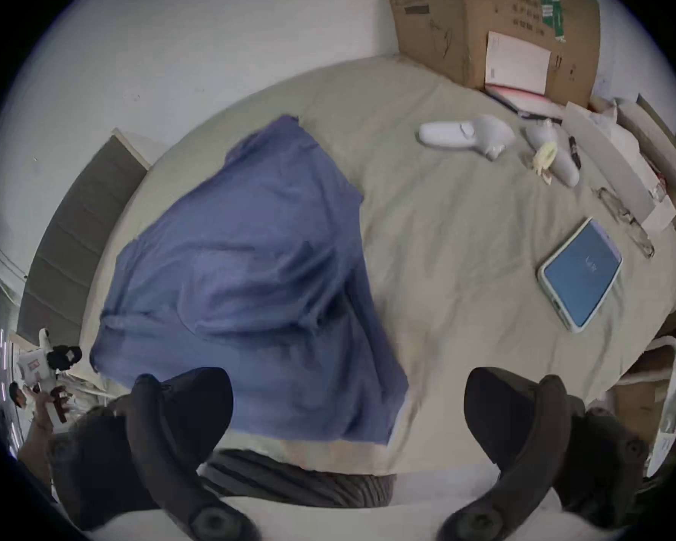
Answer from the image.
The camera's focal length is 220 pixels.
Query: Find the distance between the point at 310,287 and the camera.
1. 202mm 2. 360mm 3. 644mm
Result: 1
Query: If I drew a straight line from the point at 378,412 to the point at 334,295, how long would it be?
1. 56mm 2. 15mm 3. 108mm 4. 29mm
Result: 3
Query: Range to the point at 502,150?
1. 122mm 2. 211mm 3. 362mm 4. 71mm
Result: 2
